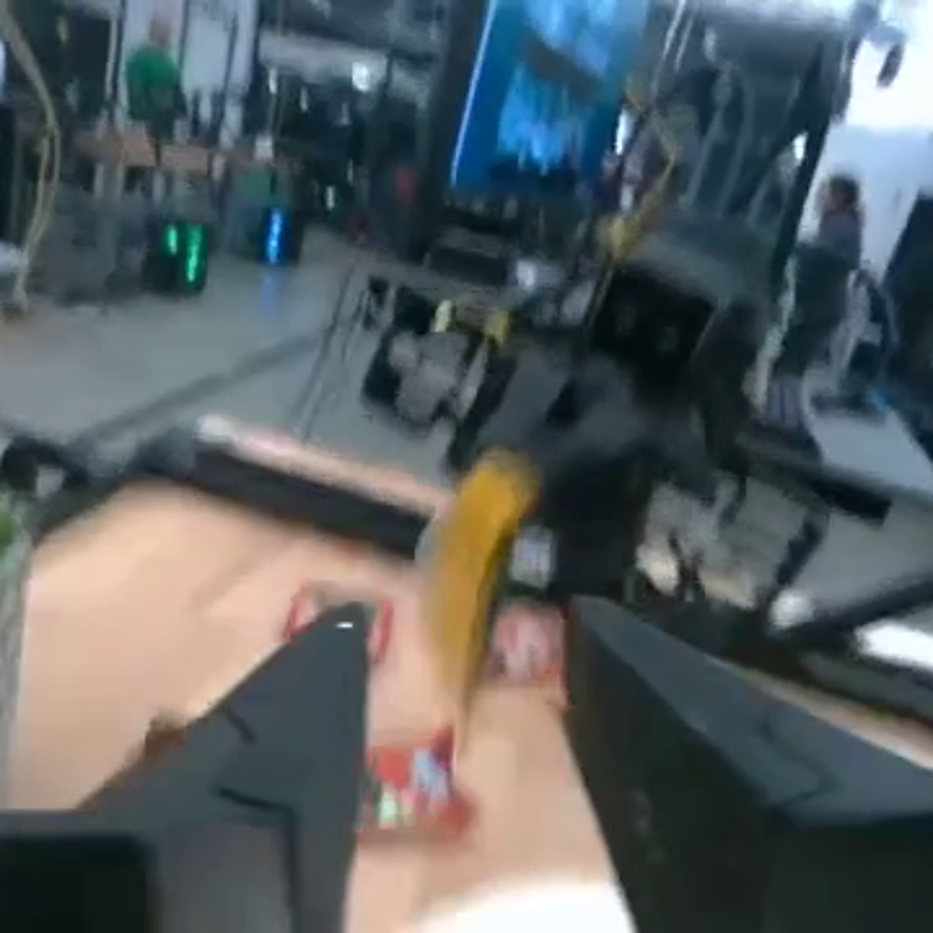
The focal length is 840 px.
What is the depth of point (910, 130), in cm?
434.9
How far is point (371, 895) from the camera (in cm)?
35.1
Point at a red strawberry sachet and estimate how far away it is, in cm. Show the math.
Location: (415, 807)
Opposite edges: (396, 744), (421, 839)
Apparent span = √((421 − 396)² + (839 − 744)²) = 98 px
True span ≈ 5.0 cm
Distance = focal length × true span ÷ apparent span = 840 × 5.0 ÷ 98 = 42.9 cm
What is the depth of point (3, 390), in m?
3.06
